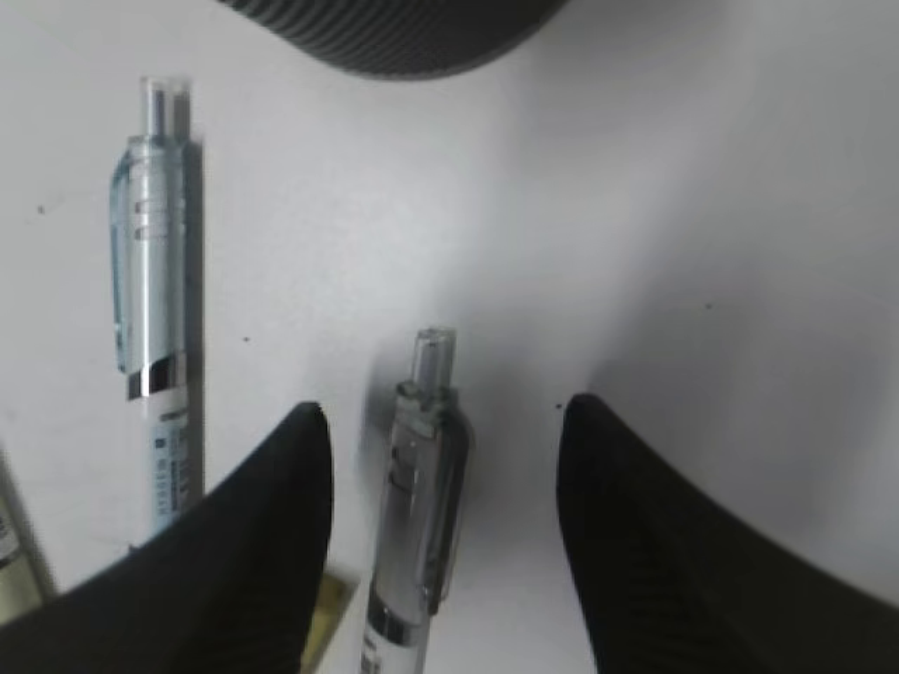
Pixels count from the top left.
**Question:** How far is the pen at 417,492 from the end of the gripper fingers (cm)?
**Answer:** approx 1.0 cm

